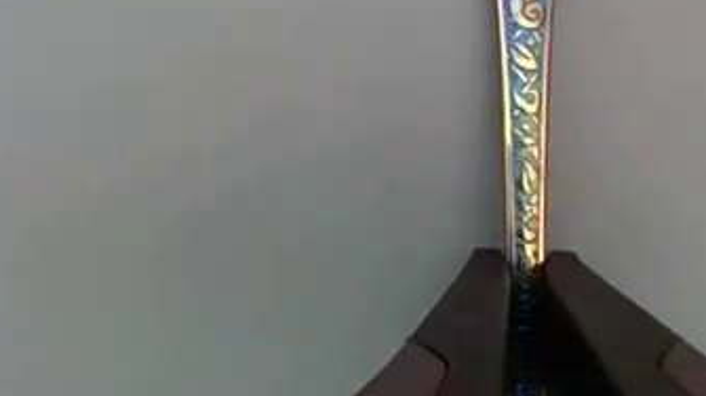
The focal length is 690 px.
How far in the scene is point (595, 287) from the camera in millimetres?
89

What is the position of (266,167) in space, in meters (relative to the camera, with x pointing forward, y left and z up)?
(0.104, 0.012, 0.005)

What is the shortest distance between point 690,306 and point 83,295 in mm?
93

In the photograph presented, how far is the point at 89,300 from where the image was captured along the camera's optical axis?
0.105 m

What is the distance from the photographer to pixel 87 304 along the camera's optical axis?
0.345 ft

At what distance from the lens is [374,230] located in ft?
0.345

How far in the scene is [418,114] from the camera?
0.342 feet

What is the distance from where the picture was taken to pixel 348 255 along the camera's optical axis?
0.345ft

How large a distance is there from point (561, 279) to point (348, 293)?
32mm

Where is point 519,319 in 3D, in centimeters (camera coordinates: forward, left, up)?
(10.3, -2.6, -1.8)

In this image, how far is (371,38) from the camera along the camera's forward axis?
10.4cm

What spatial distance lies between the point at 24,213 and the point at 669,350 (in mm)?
88

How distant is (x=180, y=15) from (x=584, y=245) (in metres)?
0.070

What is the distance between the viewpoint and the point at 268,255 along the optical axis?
4.14 inches

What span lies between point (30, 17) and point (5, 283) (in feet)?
0.124

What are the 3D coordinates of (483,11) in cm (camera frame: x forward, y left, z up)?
(10.4, -2.0, 2.9)

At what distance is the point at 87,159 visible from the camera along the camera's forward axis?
104 millimetres

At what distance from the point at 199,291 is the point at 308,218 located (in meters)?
0.019
